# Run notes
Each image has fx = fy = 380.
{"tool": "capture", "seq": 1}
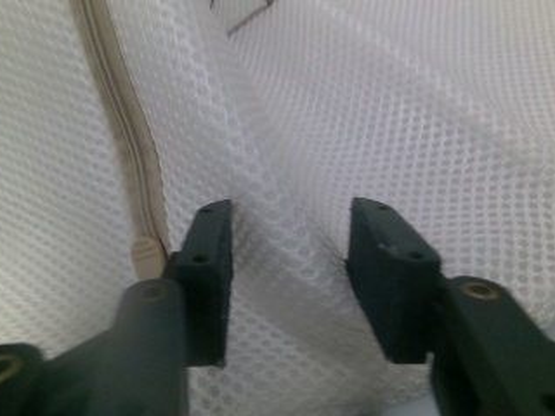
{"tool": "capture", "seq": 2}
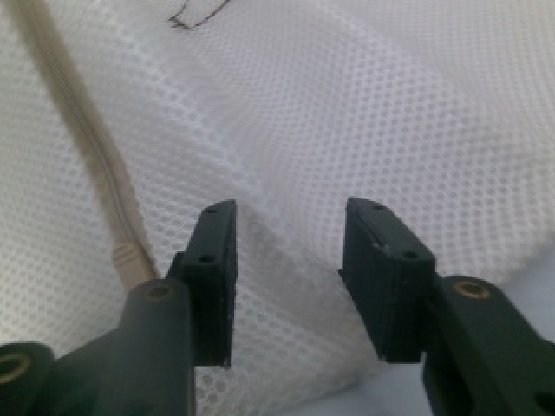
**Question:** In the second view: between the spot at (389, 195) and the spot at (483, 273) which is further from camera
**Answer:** spot at (389, 195)

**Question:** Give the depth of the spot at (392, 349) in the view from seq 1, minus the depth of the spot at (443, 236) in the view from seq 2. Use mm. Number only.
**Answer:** -59

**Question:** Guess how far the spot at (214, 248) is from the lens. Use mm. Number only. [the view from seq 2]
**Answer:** 79

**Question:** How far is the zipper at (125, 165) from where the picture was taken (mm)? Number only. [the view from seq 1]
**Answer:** 114

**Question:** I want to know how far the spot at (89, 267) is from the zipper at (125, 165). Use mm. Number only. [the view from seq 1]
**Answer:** 35

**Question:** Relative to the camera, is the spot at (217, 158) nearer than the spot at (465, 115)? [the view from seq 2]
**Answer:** yes

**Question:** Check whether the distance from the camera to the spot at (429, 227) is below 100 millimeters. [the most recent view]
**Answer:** no

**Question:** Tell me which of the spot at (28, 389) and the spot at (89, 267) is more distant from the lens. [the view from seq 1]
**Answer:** spot at (89, 267)

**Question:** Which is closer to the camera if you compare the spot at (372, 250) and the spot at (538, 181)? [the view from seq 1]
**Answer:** spot at (372, 250)

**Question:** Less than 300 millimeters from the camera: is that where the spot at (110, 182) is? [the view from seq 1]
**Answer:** yes

